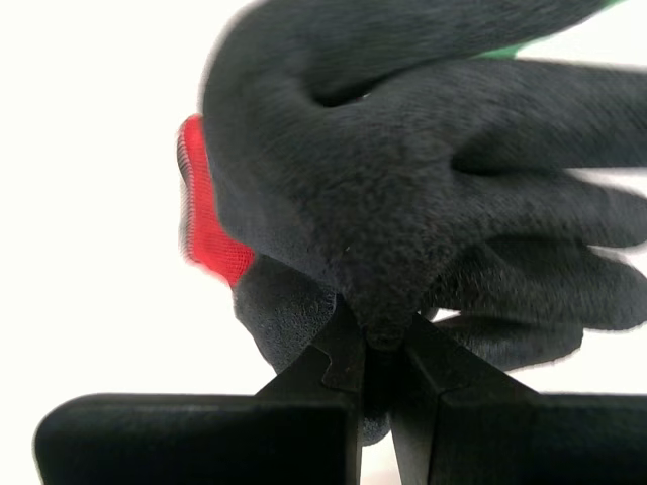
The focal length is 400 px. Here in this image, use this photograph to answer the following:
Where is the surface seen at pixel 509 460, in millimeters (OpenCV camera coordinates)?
(19, 22, 39)

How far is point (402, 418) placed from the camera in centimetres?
7.6

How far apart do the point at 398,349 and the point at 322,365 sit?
0.020 metres

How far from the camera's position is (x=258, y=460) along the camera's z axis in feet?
0.114

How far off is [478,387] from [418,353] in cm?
1.3

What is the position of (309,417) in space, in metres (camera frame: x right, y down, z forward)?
(-0.001, 0.015, 0.033)

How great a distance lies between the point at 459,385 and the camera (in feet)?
0.193

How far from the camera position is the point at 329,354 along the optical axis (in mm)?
68

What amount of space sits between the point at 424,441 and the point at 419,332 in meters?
0.020

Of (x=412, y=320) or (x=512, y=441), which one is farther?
(x=412, y=320)

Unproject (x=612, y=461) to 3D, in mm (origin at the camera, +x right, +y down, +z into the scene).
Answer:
(25, 19, 34)

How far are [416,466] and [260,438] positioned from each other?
4.7cm

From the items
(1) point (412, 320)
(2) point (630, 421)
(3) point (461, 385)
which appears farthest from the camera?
(1) point (412, 320)

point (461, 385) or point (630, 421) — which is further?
point (461, 385)

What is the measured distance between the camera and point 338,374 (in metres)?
0.061

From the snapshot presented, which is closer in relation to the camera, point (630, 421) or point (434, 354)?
point (630, 421)

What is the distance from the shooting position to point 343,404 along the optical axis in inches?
1.36

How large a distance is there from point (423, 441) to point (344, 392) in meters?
0.019

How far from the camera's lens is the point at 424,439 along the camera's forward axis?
64mm

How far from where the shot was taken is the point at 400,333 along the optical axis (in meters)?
0.079

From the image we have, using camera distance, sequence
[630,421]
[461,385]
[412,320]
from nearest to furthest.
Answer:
1. [630,421]
2. [461,385]
3. [412,320]

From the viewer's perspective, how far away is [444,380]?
60 mm
